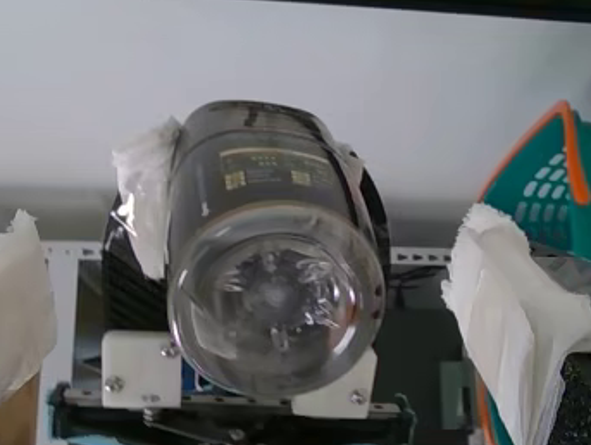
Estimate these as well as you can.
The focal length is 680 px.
How far are point (x=142, y=147) and point (x=55, y=30) from each other? Report lengths in millimeters. Roughly is fine. Reply in plain English.
=> The Euclidean distance from point (x=142, y=147) to point (x=55, y=30) measures 566mm.
From where this photo was taken, how far away is point (x=326, y=42)? Report lengths in millimeters. Roughly is fine. Reply in plain English.
=> Relative to the camera, point (x=326, y=42) sits at a depth of 786mm.
please estimate depth for point (x=167, y=347)
Report lengths in millimeters. Roughly is fine. Reply in plain English.
=> The camera is separated from point (x=167, y=347) by 284mm.
Point (x=142, y=147) is it farther from camera than point (x=92, y=102)?
=> no
Depth difference? point (x=0, y=119) vs. point (x=55, y=30). Report lengths in millimeters. Roughly is fine. Reply in plain English.
=> The camera's distance to point (x=0, y=119) is greater than its distance to point (x=55, y=30) by 196mm.
